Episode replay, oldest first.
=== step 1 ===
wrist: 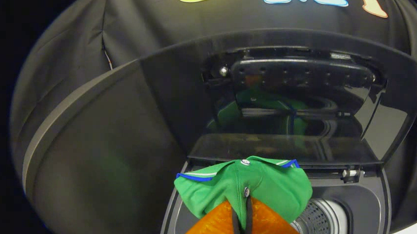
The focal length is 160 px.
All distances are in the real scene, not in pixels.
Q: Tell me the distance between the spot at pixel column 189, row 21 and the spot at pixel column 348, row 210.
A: 917 mm.
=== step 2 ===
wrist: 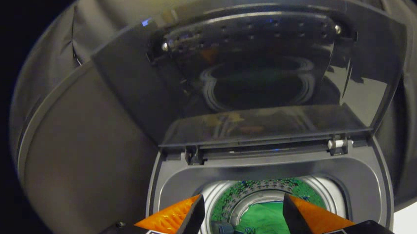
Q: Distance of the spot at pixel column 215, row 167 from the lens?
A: 223 mm.
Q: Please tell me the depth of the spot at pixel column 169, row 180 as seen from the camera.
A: 236 mm.
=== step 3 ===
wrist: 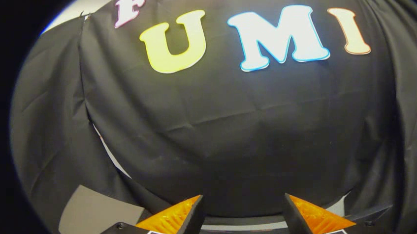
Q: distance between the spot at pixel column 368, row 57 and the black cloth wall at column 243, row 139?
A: 758 mm.
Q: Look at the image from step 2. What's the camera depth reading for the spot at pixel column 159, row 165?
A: 270 mm.
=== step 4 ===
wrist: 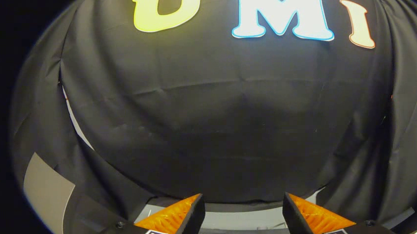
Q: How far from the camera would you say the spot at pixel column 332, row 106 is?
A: 525 mm.
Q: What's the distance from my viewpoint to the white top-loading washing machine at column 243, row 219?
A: 715 mm.
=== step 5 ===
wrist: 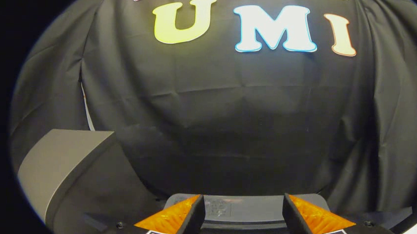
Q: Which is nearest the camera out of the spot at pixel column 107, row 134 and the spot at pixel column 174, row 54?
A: The spot at pixel column 107, row 134.
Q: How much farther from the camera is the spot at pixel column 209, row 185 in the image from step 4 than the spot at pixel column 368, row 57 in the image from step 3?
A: 415 mm.
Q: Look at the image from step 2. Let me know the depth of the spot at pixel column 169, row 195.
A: 223 mm.
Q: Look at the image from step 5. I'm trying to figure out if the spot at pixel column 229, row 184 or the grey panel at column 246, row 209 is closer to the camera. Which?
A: The grey panel at column 246, row 209.
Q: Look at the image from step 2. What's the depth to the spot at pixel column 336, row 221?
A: 55 mm.
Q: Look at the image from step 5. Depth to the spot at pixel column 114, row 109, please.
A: 792 mm.
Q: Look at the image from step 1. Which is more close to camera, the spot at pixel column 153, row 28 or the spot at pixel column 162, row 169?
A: The spot at pixel column 162, row 169.
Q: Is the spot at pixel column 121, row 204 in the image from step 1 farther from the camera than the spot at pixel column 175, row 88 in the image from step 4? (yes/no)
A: No.
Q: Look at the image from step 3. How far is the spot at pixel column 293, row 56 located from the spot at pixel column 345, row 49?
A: 254 mm.
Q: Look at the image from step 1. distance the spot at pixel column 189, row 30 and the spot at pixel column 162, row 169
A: 687 mm.
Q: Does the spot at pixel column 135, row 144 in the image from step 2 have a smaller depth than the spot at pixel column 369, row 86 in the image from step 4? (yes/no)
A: Yes.
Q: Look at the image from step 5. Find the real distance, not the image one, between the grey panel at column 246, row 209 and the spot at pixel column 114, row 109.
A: 844 mm.
